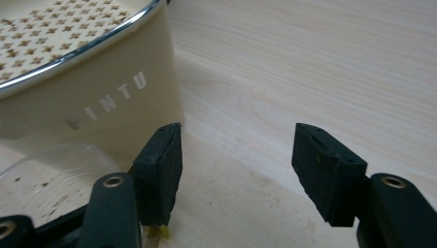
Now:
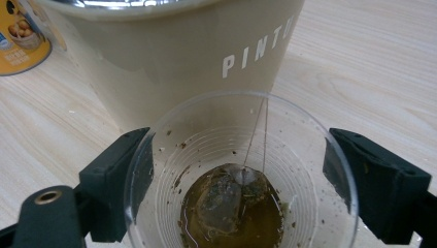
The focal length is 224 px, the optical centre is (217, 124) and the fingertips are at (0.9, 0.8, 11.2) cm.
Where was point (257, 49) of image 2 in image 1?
[102, 105]
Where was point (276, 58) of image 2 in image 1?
[145, 102]
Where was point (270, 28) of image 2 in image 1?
[107, 90]
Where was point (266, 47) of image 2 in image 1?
[115, 100]
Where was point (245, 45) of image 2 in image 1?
[83, 107]
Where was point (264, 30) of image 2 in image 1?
[99, 92]
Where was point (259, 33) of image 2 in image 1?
[94, 96]
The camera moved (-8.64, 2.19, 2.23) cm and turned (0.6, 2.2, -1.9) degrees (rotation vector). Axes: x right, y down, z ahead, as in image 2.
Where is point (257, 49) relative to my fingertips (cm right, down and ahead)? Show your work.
Match in image 1: (102, 105)
Lens distortion: small
With the camera's turn undone = (102, 105) rotated by (-0.6, -2.2, 1.9) degrees = (92, 103)
Disparity in x = 92 − 257 = -165 px
Pixels from centre = 92 − 217 = -125 px
Depth = (focal length × move right − pixels from centre × move ahead) ÷ disparity = (224 × (-8.64) − (-125) × 2.23) ÷ (-165) = (-1935.36 − (-278.75)) ÷ (-165) = -1656.61 ÷ (-165) = 10.0 cm
Right of the camera = (x − centre x) × depth ÷ focal length = (257 − 217) × 10.0 ÷ 224 = 1.8 cm
Down from the camera = (y − centre y) × depth ÷ focal length = (49 − 124) × 10.0 ÷ 224 = -3.3 cm
From the fingertips = (right, down, depth) − fingertips = (1.8, -3.3, 10.0) − (0.9, 0.8, 11.2) = (0.9, -4.1, -1.2) cm
Is that point where the fingertips would close? no
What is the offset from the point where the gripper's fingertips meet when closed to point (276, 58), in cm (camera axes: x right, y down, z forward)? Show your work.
Match in image 1: (145, 102)
Lens distortion: small
With the camera's turn undone = (145, 102) rotated by (-0.6, -2.2, 1.9) degrees = (136, 102)
Disparity in x = 136 − 276 = -140 px
Pixels from centre = 136 − 217 = -81 px
Depth = (focal length × move right − pixels from centre × move ahead) ÷ disparity = (224 × (-8.64) − (-81) × 2.23) ÷ (-140) = (-1935.36 − (-180.63)) ÷ (-140) = -1754.73 ÷ (-140) = 12.5 cm
Right of the camera = (x − centre x) × depth ÷ focal length = (276 − 217) × 12.5 ÷ 224 = 3.3 cm
Down from the camera = (y − centre y) × depth ÷ focal length = (58 − 124) × 12.5 ÷ 224 = -3.7 cm
From the fingertips = (right, down, depth) − fingertips = (3.3, -3.7, 12.5) − (0.9, 0.8, 11.2) = (2.4, -4.5, 1.3) cm
Is that point where the fingertips would close? no
